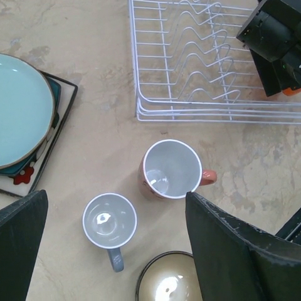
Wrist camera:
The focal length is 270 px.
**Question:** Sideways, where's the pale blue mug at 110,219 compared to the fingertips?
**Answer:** Left 0.020 metres.

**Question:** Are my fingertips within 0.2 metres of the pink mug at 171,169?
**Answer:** No.

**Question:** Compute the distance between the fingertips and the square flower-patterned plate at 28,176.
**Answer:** Approx. 0.299 metres.

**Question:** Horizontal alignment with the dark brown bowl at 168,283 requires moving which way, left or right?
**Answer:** Right.

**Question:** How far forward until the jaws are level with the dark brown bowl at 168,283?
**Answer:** Approx. 0.041 metres.

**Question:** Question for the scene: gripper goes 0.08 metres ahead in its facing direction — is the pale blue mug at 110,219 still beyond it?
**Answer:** Yes.

